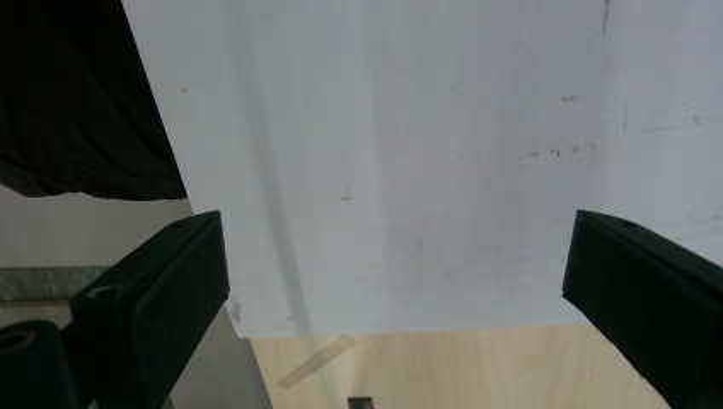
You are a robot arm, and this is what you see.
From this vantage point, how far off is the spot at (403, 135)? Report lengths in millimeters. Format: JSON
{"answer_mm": 207}

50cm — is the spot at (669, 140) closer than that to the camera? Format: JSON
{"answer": true}

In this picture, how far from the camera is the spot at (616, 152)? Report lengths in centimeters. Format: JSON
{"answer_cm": 20.0}

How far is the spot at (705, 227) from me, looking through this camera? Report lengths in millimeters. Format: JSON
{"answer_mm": 211}

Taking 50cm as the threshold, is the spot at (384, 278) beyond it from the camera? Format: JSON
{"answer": false}

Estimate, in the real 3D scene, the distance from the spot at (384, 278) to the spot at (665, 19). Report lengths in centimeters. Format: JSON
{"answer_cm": 20.0}

